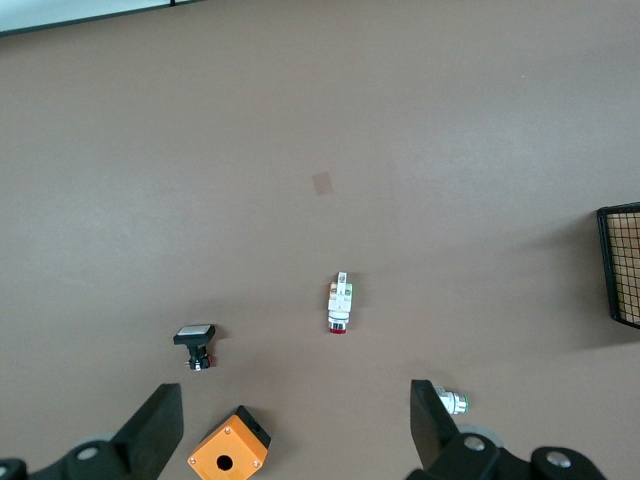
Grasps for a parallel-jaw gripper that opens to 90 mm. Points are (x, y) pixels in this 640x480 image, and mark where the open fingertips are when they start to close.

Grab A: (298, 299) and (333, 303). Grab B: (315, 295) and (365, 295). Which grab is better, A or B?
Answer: B

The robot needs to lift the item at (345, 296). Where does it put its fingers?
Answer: [[322, 300], [357, 302]]

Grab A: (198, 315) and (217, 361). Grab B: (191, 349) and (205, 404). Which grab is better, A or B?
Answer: A

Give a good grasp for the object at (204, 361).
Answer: [[182, 367], [217, 319]]

